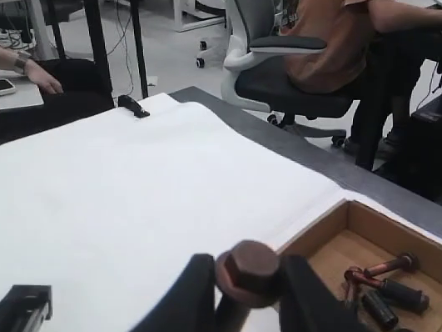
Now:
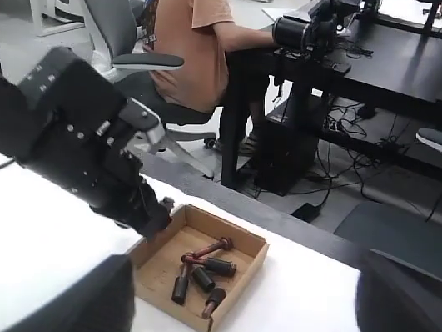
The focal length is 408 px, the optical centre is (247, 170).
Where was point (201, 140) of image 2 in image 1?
[330, 138]
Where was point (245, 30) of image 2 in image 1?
[407, 7]
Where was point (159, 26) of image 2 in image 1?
[303, 5]
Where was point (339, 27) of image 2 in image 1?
out of view
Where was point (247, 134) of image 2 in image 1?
[384, 135]
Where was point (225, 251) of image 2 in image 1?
[406, 273]
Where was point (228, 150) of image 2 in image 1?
[366, 148]
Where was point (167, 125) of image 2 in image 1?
[296, 118]
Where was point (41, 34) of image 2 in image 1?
[180, 30]
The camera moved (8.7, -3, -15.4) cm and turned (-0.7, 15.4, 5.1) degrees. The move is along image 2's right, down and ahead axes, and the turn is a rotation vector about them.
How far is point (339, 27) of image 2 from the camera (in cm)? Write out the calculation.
Match in image 1: out of view, so can't triangulate
Depth ~ 141.7 cm
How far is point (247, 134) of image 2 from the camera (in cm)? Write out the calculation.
Match in image 1: (384, 135)
Lens distortion: small
With the camera's turn undone = (384, 135) rotated by (0.7, -15.4, -5.1) degrees = (266, 125)
Disparity in x = 266 - 247 = 19 px
Pixels from centre = 266 - 247 = 19 px
Depth = (focal length * move right - pixels from centre * move ahead) / disparity = (408 * 8.7 - 19 * (-15.4)) / 19 = (3549.6 - (-292.6)) / 19 = 3842.2 / 19 = 202.2 cm
